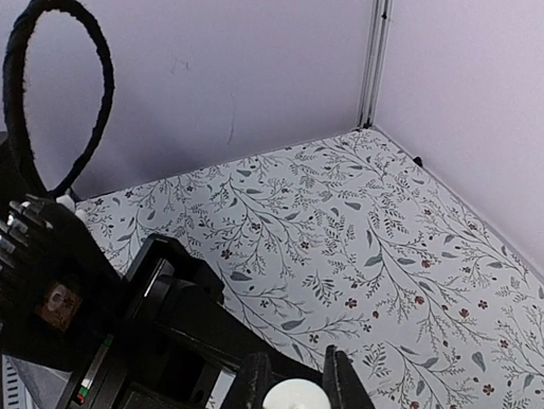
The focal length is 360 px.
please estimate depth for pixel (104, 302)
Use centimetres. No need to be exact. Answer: ~9 cm
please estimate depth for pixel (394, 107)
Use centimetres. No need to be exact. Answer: ~80 cm
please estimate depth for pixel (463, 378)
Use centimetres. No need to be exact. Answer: ~40 cm
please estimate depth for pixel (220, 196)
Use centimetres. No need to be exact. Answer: ~67 cm
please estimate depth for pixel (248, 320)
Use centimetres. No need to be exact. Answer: ~48 cm
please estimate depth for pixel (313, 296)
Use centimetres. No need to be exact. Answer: ~51 cm
